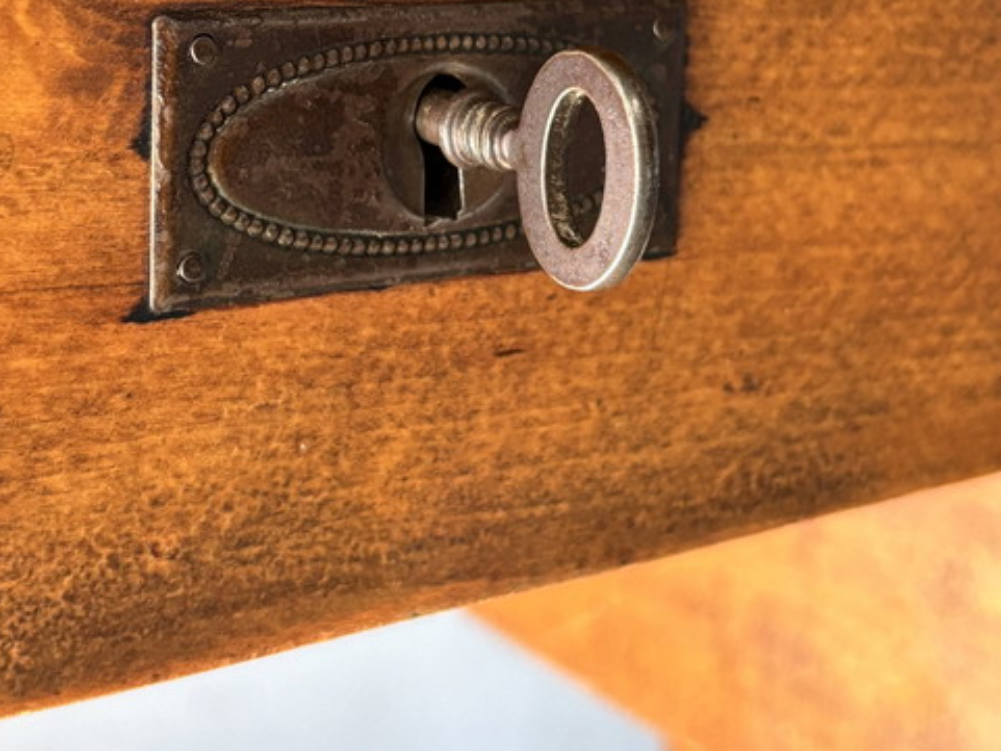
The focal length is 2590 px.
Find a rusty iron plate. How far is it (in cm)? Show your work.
Location: (354, 148)
Endpoints: (155, 190), (683, 69)
Apparent size = sqrt((683 - 155)**2 + (190 - 69)**2) = 542 px
Physical size ~ 6.0 cm
Depth = focal length * physical size / apparent size = 2590 * 6.0 / 542 = 28.7 cm
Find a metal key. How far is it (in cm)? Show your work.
Location: (548, 157)
Endpoints: (471, 88), (644, 250)
Apparent size = sqrt((644 - 471)**2 + (250 - 88)**2) = 237 px
Physical size ~ 2.5 cm
Depth = focal length * physical size / apparent size = 2590 * 2.5 / 237 = 27.3 cm
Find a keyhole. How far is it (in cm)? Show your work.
Location: (440, 167)
Endpoints: (440, 75), (442, 219)
Apparent size = sqrt((442 - 440)**2 + (219 - 75)**2) = 144 px
Physical size ~ 1.7 cm
Depth = focal length * physical size / apparent size = 2590 * 1.7 / 144 = 30.6 cm
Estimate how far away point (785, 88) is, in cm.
31.9
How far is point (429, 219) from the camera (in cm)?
29.5
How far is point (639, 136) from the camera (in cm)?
26.4
